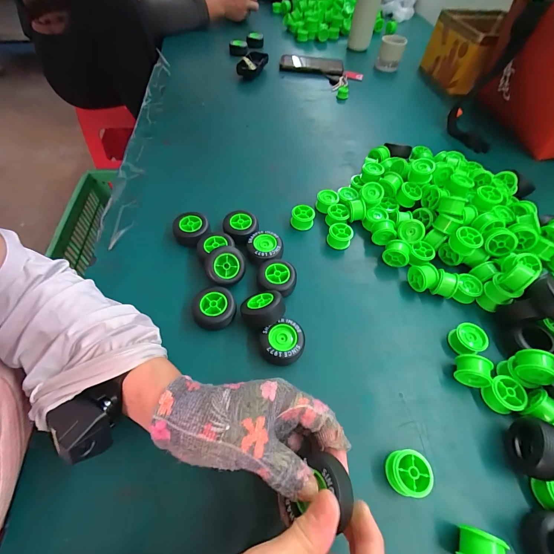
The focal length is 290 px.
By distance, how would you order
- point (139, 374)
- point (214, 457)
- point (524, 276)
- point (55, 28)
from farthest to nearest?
point (55, 28) > point (524, 276) > point (139, 374) > point (214, 457)

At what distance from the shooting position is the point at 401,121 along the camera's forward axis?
715 millimetres

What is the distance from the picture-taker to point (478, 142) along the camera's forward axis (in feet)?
1.965

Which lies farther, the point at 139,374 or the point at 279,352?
the point at 279,352

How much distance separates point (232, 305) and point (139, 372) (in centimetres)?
12.8

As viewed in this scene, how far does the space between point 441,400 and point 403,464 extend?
0.091 meters

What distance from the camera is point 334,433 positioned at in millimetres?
227

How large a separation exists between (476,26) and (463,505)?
1050 mm

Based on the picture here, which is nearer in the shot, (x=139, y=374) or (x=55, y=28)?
(x=139, y=374)

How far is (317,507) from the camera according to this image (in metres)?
0.180

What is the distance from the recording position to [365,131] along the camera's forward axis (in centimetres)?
64.5

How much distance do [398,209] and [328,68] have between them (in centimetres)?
58.9

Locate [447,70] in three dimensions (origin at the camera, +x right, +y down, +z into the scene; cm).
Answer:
(42.7, -51.7, 72.2)

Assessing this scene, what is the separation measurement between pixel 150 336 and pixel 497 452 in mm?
350

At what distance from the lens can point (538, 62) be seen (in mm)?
503

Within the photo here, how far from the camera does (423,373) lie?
321mm

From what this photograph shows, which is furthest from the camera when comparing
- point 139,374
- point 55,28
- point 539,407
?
point 55,28

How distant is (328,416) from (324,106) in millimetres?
703

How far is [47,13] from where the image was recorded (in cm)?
82.6

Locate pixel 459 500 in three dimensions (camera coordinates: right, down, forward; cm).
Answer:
(16.4, 20.1, 25.9)

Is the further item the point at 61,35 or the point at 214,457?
the point at 61,35

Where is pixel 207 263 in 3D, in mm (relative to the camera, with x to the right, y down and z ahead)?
(-88, -16, 360)

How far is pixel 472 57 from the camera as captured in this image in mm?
650
